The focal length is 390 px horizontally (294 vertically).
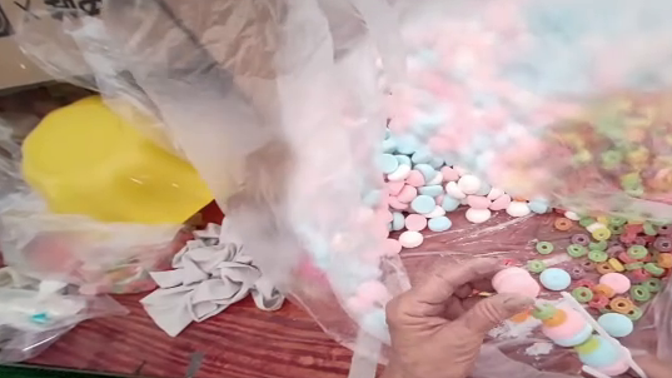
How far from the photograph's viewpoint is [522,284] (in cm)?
23.0

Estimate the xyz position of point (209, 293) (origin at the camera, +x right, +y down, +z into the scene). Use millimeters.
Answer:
(-130, 149, 447)

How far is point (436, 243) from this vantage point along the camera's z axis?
40.2 centimetres

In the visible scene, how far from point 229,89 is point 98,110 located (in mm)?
227

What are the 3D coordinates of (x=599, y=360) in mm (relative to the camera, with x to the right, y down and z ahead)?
(162, 141, 201)

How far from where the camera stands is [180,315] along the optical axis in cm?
44.6

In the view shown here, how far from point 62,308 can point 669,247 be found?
0.64m

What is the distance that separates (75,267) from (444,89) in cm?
47.2

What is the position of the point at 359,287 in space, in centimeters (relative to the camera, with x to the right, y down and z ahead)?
(2.3, 12.6, 37.3)

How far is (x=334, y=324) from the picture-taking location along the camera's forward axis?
353mm

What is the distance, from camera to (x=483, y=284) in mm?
260

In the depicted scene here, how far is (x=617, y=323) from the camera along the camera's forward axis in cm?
26.6

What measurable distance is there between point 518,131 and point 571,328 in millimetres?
279

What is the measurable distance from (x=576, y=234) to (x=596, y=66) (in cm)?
24.9

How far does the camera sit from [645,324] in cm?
26.4

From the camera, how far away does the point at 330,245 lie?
1.216 ft

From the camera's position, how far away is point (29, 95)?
2.193 feet
